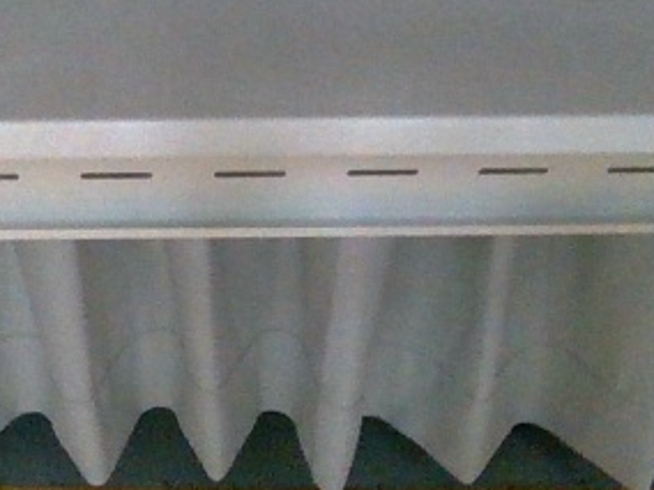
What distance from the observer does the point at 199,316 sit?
0.754 metres

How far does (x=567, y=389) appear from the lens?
80.6cm

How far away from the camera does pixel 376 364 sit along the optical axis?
2.541 feet

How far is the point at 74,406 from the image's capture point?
76.5 cm

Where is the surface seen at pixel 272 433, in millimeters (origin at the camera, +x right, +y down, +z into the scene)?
(-49, 163, 811)

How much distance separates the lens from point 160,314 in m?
0.766

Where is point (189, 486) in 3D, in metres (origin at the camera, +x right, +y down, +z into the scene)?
(-0.124, 0.216, 0.832)

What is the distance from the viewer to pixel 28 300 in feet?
2.468

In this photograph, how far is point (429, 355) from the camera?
781 millimetres

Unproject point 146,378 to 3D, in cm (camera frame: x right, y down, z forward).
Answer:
(-14.9, 11.0, 75.2)

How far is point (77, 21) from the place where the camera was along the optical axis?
0.447 meters

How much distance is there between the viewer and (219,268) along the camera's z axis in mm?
784
